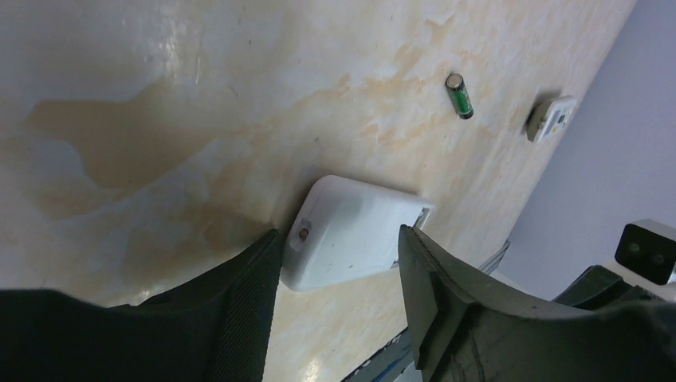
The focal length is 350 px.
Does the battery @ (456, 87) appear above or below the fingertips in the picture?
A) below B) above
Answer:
B
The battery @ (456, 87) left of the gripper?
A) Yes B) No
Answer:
B
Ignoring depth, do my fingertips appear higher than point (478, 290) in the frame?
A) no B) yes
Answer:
B
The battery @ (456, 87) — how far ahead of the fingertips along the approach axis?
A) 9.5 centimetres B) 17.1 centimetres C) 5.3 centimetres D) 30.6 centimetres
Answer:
A
